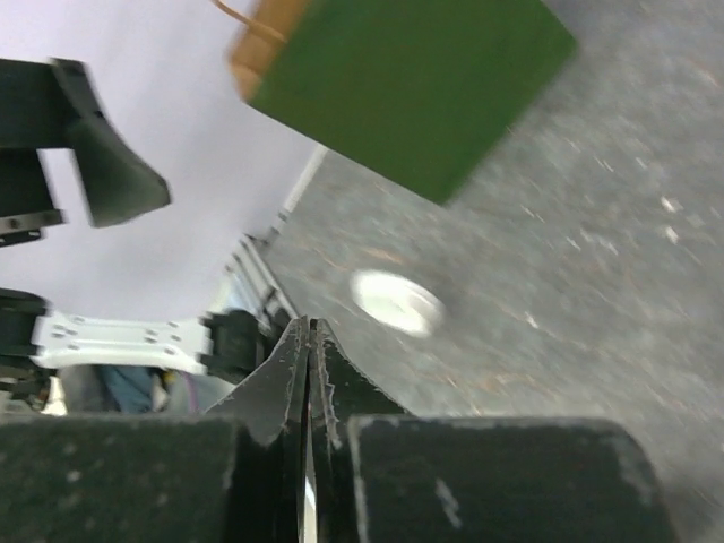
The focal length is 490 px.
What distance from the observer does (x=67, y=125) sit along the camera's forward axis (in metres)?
0.267

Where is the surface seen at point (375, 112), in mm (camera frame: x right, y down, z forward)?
(11, -151, 467)

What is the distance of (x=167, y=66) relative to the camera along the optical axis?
695 mm

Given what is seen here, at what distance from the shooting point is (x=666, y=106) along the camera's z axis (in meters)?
0.433

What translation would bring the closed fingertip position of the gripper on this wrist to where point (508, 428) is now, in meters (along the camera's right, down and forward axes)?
(0.026, -0.007, -0.114)

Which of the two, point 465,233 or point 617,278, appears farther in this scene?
point 465,233

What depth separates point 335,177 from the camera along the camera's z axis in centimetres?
75.3

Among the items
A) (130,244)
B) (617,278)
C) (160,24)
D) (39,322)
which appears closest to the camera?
(617,278)

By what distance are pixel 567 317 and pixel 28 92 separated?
0.433 meters

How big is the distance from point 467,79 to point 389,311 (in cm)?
24.2

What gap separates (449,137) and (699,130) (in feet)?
0.680

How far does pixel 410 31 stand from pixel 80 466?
46.2cm

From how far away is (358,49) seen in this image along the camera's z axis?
423mm

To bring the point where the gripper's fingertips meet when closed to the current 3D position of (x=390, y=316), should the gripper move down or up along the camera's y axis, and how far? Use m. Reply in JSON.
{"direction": "down", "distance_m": 0.030}

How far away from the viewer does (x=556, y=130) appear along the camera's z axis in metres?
0.501

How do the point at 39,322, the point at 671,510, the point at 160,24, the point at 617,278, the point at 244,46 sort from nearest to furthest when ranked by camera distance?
the point at 671,510
the point at 617,278
the point at 244,46
the point at 39,322
the point at 160,24

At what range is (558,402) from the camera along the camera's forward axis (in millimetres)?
429

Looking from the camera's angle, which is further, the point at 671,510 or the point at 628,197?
the point at 628,197

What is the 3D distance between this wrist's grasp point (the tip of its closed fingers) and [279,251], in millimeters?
675

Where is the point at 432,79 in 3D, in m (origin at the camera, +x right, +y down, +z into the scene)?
(0.065, -0.180, 0.467)

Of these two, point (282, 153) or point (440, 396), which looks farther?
point (282, 153)

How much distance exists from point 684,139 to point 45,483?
0.490m

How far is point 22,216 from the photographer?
0.831 ft

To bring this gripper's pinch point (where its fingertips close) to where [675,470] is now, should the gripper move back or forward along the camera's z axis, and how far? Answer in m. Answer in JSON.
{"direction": "forward", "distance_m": 0.212}

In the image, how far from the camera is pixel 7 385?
63.8 cm

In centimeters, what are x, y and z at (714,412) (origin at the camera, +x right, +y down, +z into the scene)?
(23.8, 9.6, 35.4)

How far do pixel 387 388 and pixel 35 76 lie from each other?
1.462 feet
